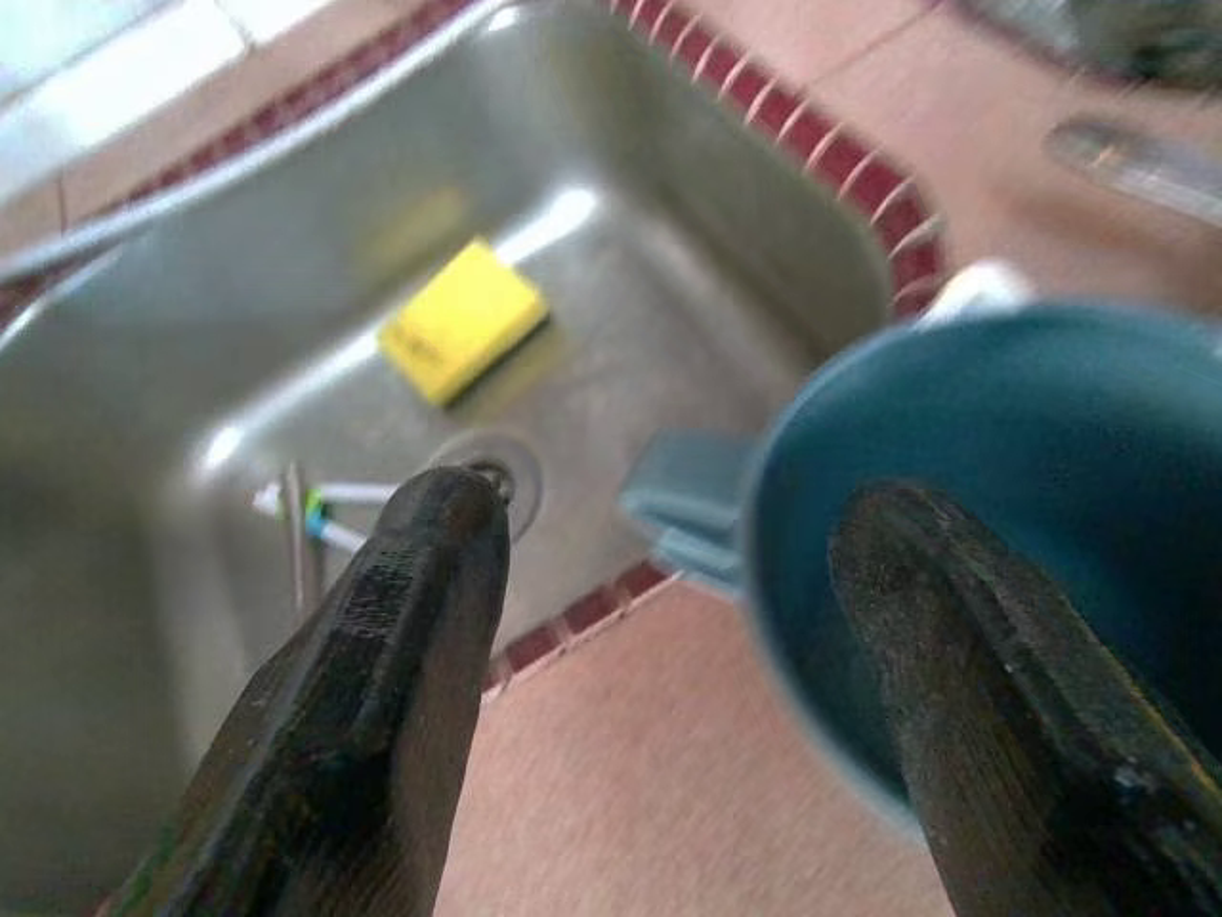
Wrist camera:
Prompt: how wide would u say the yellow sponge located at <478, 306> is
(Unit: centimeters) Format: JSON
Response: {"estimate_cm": 9.2}

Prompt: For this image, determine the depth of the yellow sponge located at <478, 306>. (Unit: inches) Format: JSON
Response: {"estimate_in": 18.4}

